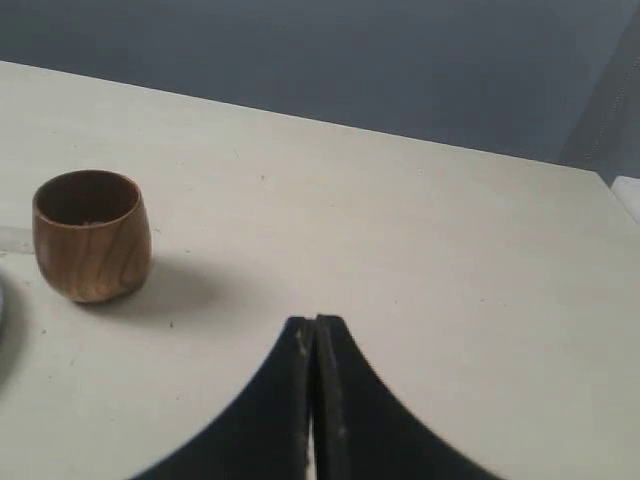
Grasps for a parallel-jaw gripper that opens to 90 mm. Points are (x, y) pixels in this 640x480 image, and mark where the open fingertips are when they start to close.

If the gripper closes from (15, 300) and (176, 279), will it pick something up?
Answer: No

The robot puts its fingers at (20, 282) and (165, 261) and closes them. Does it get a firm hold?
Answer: No

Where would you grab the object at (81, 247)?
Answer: [[17, 241], [161, 225]]

